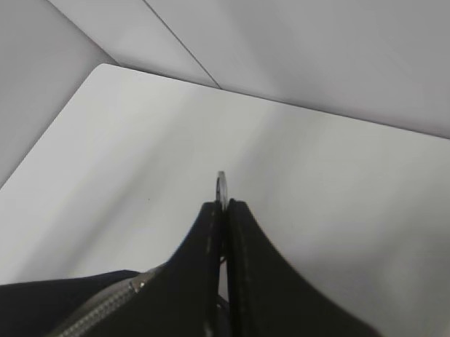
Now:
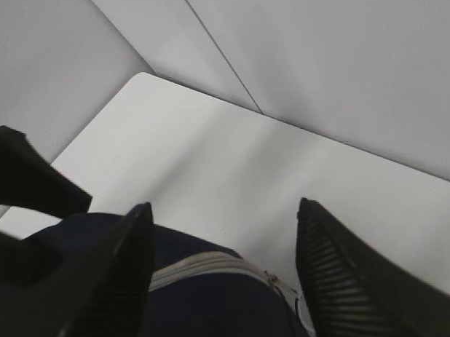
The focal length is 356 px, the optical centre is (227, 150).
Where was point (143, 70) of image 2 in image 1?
[104, 62]
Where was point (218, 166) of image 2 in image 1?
[180, 149]
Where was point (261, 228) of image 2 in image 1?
hidden
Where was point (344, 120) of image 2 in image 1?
[300, 82]
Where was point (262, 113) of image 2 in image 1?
[220, 87]
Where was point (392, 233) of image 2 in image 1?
[359, 196]
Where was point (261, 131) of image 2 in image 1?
[222, 108]
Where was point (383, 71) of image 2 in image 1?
[324, 12]
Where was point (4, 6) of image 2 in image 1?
out of view
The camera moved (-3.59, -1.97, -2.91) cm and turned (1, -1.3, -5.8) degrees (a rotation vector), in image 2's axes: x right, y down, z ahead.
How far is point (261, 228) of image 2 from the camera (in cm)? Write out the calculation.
Match in image 1: hidden, so can't triangulate
Depth by eye ≈ 38.0 cm
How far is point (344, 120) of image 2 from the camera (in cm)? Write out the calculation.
Match in image 1: (300, 82)
Lens distortion: small
With the camera's turn undone = (300, 82) rotated by (-1, 1.3, 5.8) degrees = (314, 96)
Disparity in x = 314 - 344 = -30 px
Pixels from centre = 314 - 227 = 87 px
Depth = (focal length · move right - pixels from centre · move ahead) / disparity = (356 · (-3.59) - 87 · (-2.91)) / (-30) = (-1278.04 - (-253.17)) / (-30) = -1024.87 / (-30) = 34.2 cm
